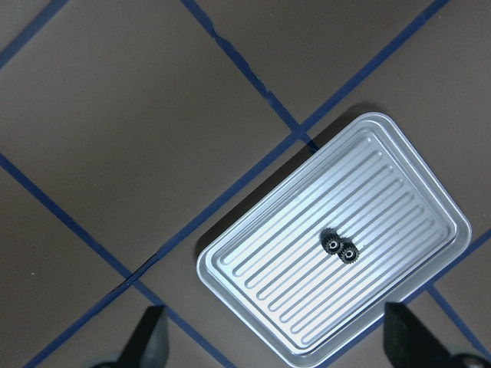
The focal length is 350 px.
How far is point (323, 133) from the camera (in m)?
0.368
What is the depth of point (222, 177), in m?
0.372
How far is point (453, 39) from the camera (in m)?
0.354
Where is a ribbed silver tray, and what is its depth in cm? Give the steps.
Location: (367, 187)
Opposite edges: (247, 323), (428, 168)
Size in the image = sqrt((428 - 247)**2 + (323 - 168)**2) = 238 px
Real size ~ 26.5 cm
Distance from the camera = focal length * real size / size in the image = 350 * 26.5 / 238 = 39.0 cm
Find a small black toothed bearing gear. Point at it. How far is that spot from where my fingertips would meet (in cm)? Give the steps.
Where the fingertips would meet: pixel (274, 314), depth ~ 16.0 cm
Small black toothed bearing gear: pixel (330, 239), depth ~ 38.3 cm
Forward = object depth - fingertip depth = 38.3 - 16.0 = 22.3 cm
Right of the fingertips ~ 7.6 cm
Down from the fingertips ~ 0.3 cm
Total distance = sqrt(forward**2 + right**2 + down**2) = sqrt(22.3**2 + 7.6**2 + 0.3**2) = 23.6 cm
